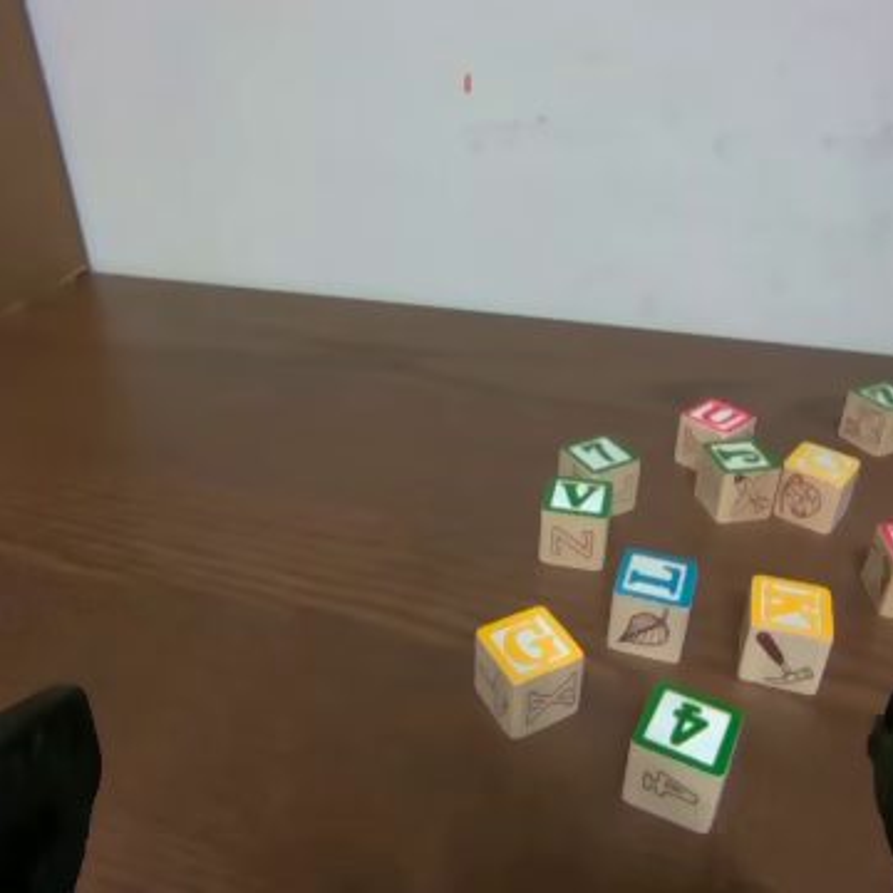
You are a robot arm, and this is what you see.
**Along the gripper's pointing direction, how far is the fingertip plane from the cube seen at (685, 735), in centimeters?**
12.1 cm

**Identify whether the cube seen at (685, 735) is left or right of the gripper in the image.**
right

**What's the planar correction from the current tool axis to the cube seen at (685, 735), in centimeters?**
6.7 cm to the right, 12.5 cm down

